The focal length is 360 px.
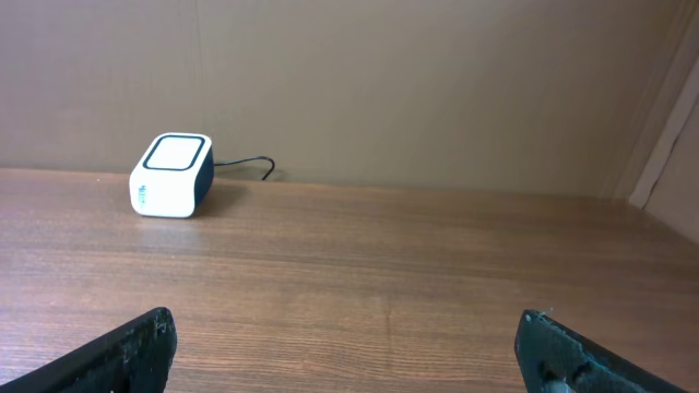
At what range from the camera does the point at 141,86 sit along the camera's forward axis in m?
0.572

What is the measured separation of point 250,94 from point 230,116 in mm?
51

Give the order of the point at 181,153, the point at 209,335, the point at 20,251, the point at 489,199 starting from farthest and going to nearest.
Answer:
the point at 489,199 → the point at 181,153 → the point at 20,251 → the point at 209,335

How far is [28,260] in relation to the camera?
1.294ft

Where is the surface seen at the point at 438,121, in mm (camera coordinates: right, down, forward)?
(155, -123, 594)

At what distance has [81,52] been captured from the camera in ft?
1.804

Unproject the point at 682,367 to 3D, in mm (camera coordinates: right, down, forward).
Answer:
(302, 155, 318)

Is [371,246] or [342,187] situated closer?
[371,246]

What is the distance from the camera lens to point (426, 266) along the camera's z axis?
16.87 inches

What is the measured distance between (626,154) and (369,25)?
19.64 inches

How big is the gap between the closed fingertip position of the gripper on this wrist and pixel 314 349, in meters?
0.238

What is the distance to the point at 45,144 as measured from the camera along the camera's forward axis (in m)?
0.612

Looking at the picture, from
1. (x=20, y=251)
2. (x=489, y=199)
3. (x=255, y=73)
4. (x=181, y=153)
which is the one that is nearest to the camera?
(x=20, y=251)

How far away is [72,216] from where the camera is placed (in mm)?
481

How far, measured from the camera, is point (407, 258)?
443mm

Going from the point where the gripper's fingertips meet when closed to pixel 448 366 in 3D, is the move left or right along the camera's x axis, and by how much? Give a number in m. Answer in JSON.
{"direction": "right", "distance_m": 0.088}

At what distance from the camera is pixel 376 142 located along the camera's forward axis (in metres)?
0.610

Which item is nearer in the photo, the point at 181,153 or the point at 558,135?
the point at 181,153

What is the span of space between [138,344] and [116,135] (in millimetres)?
648

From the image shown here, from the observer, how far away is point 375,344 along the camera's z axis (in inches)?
12.56

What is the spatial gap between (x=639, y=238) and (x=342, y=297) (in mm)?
470

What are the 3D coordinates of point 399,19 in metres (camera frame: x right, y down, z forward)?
(0.079, -0.264, 0.529)

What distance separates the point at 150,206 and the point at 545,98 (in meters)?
0.629

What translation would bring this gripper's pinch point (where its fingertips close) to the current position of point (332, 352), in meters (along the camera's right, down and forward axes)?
(-0.012, 0.102, 0.213)

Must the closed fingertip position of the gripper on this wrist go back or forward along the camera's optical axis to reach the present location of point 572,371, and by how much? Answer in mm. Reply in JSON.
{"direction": "back", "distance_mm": 23}

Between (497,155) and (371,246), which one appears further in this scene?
(497,155)

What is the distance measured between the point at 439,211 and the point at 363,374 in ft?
1.077
